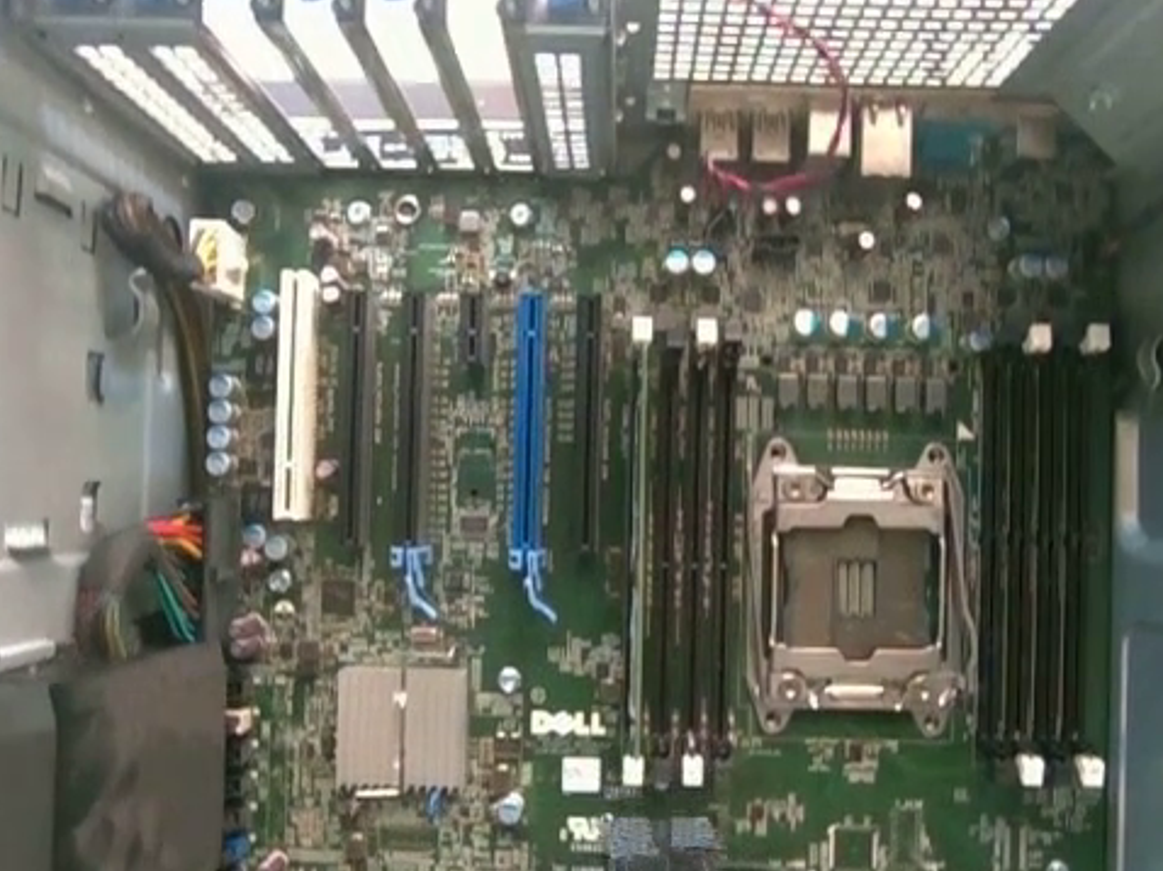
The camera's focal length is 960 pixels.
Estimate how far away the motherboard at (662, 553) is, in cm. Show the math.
Real size ≈ 30.5 cm
Edges: (244, 553), (1105, 553)
Apparent size = 1105 − 244 = 861 px
Depth = focal length × real size ÷ apparent size = 960 × 30.5 ÷ 861 = 34.0 cm
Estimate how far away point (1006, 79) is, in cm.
30.3
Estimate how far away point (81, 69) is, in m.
0.26
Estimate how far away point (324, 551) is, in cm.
34.2
